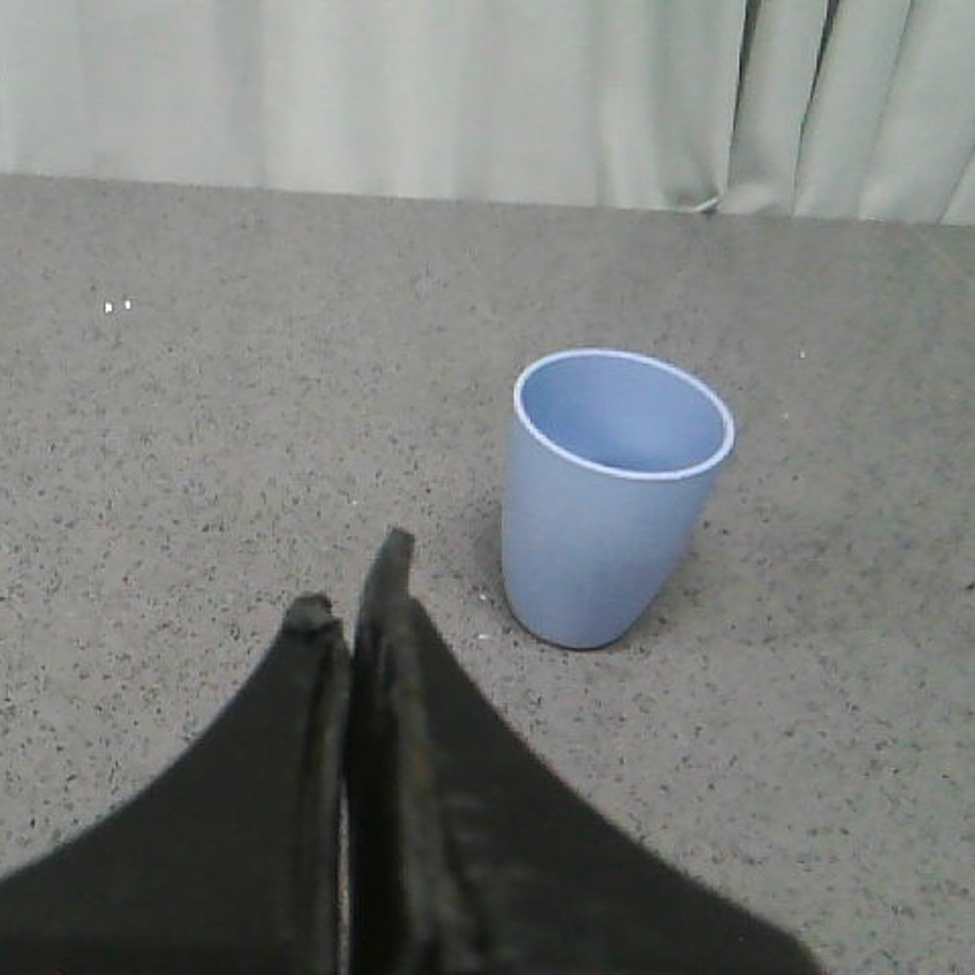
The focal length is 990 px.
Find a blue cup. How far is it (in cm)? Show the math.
Position in the image: (620, 437)
Edge pixels: (595, 646), (631, 354)
Size in the image = sqrt((631 - 595)^2 + (646 - 354)^2) = 294 px
Real size: about 11.7 cm
Depth = focal length * real size / size in the image = 990 * 11.7 / 294 = 39.4 cm
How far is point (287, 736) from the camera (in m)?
0.09
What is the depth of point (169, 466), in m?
0.48
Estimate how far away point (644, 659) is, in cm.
40.8
